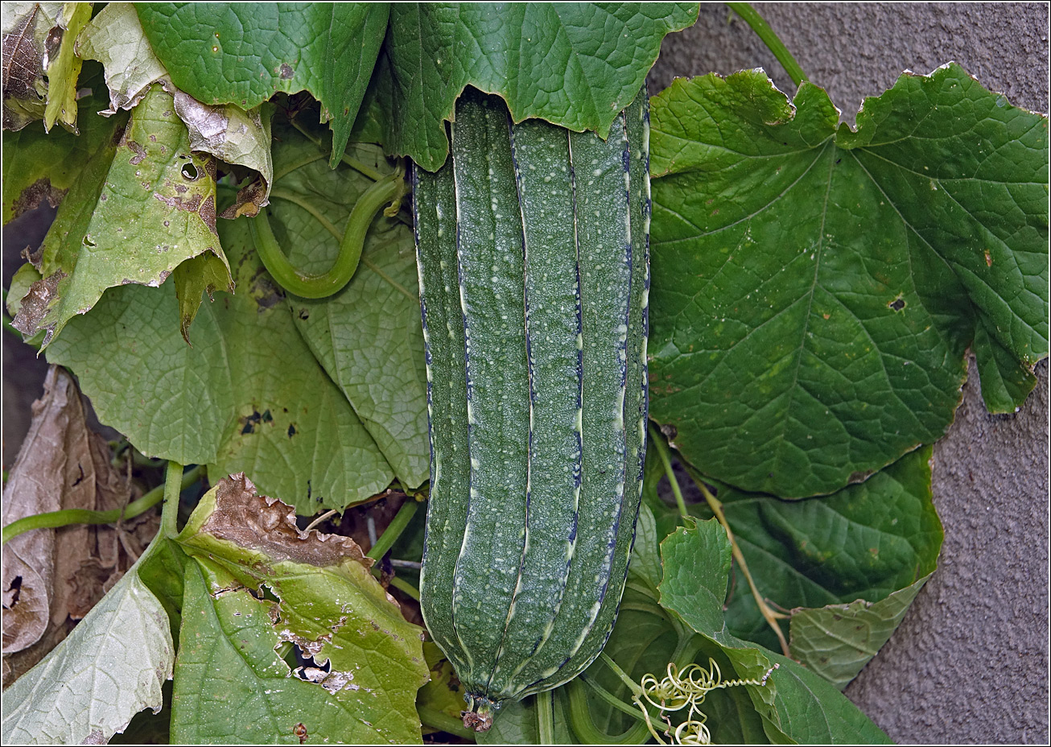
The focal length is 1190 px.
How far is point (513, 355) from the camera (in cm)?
52.6
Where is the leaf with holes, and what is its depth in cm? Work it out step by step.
Location: (224, 388)
Edge pixels: (92, 312), (388, 479)
Size in the image = sqrt((388 - 92)^2 + (479 - 312)^2) = 340 px
Actual size ≈ 17.3 cm
Depth = focal length * actual size / size in the image = 1190 * 17.3 / 340 = 60.5 cm
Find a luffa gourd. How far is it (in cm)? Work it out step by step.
Location: (534, 394)
Edge pixels: (487, 725), (539, 121)
Size in the image = sqrt((539 - 487)^2 + (725 - 121)^2) = 606 px
Actual size ≈ 27.0 cm
Depth = focal length * actual size / size in the image = 1190 * 27.0 / 606 = 53.0 cm
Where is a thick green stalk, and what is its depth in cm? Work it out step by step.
Location: (669, 471)
Edge pixels: (651, 426), (686, 517)
Size in the image = sqrt((686 - 651)^2 + (517 - 426)^2) = 97 px
Actual size ≈ 5.2 cm
Depth = focal length * actual size / size in the image = 1190 * 5.2 / 97 = 63.8 cm
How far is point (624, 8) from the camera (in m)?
0.503
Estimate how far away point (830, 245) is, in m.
0.581
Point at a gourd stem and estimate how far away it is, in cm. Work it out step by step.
Location: (744, 567)
Edge pixels: (696, 479), (790, 656)
Size in the image = sqrt((790 - 696)^2 + (656 - 479)^2) = 200 px
Actual size ≈ 10.8 cm
Depth = focal length * actual size / size in the image = 1190 * 10.8 / 200 = 64.3 cm
